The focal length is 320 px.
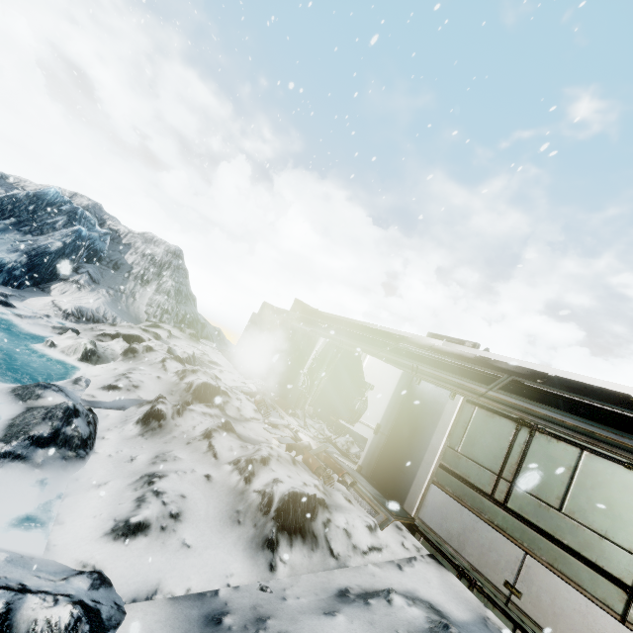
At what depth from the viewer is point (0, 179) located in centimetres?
1888

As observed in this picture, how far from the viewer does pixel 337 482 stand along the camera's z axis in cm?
715

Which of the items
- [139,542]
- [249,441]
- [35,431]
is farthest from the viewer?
[249,441]

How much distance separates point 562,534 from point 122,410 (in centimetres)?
858

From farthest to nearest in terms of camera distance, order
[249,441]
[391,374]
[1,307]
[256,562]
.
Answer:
[1,307] > [391,374] > [249,441] > [256,562]

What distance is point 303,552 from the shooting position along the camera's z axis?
15.5 ft

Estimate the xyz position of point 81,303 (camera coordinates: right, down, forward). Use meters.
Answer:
(-10.72, -0.61, 14.45)

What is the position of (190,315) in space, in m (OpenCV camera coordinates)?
(-7.99, -0.09, 20.06)

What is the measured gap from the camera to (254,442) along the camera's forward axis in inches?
296

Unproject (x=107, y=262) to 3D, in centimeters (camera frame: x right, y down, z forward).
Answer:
(-1210, -312, 1831)

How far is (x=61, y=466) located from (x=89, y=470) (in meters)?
0.39

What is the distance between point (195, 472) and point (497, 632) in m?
4.99

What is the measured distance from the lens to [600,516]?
4.35 meters

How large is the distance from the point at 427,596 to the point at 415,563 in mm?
817

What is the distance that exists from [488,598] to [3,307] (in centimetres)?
1540

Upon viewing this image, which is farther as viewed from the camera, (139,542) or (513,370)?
(513,370)

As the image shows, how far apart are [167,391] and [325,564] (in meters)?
6.02

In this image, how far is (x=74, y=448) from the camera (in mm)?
5293

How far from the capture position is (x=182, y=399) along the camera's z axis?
28.0ft

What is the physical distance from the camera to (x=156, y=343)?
1179cm

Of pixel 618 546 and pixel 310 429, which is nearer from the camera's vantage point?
pixel 618 546

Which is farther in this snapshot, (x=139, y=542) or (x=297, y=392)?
(x=297, y=392)

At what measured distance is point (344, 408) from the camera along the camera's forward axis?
18766 millimetres
